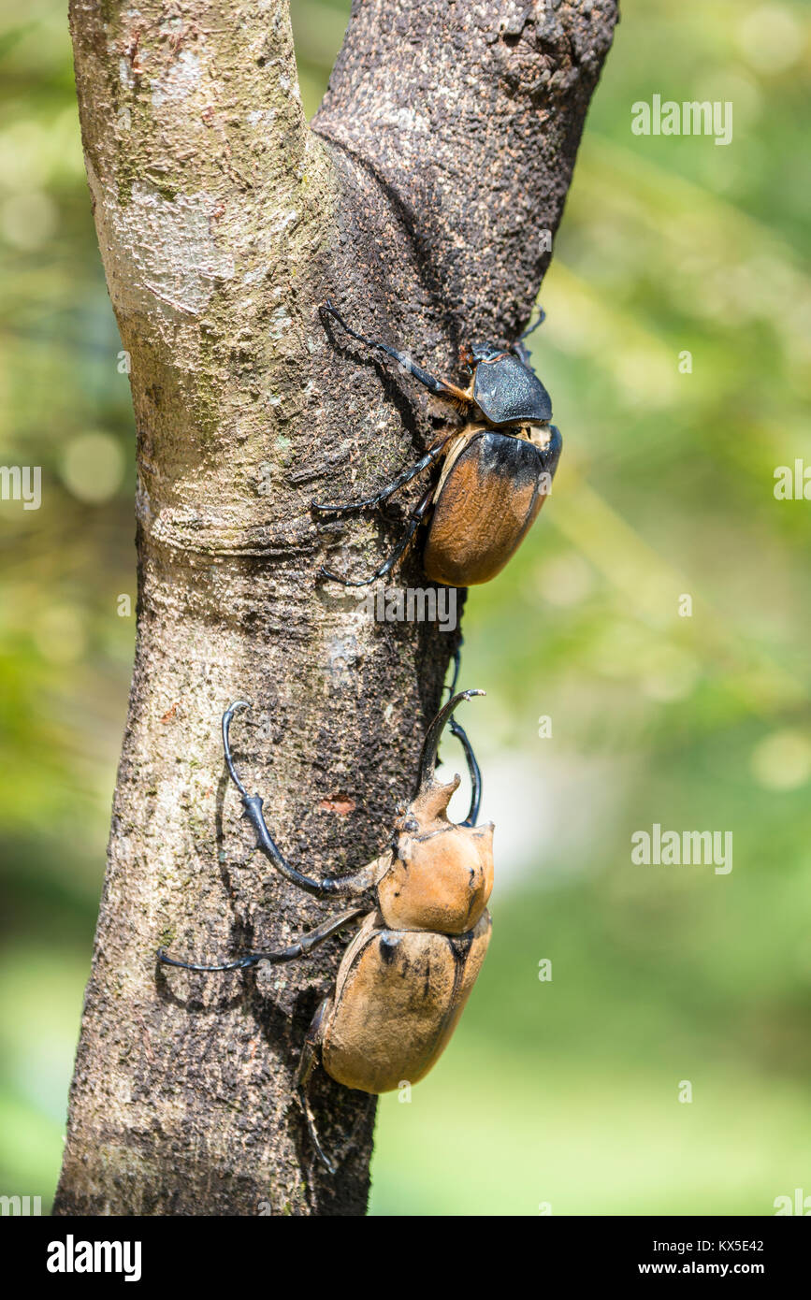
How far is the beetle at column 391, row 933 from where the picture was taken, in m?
It's about 0.305 metres away.
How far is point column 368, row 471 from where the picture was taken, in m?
It's about 0.281 metres away.
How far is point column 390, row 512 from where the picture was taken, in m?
It's about 0.288 metres away.
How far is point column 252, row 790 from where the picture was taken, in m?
It's about 0.281 metres away.
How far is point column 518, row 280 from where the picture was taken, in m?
It's about 0.300 metres away.
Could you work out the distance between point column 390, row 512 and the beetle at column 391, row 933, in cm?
Around 9.4 centimetres, point to point.
